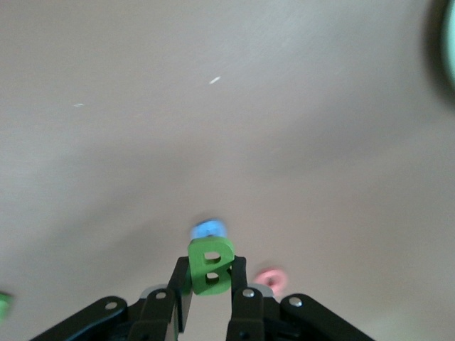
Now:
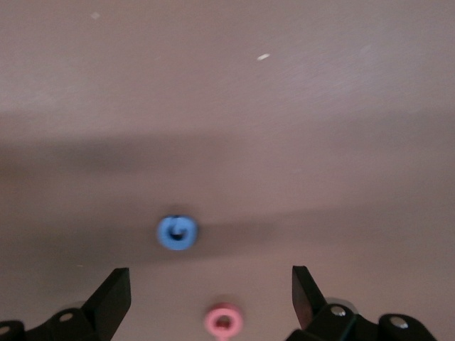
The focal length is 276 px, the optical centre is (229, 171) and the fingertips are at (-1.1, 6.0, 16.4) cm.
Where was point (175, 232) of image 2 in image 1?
[211, 233]
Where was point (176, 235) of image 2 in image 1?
[211, 235]
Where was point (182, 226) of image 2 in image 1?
[213, 226]
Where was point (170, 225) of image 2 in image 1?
[203, 230]
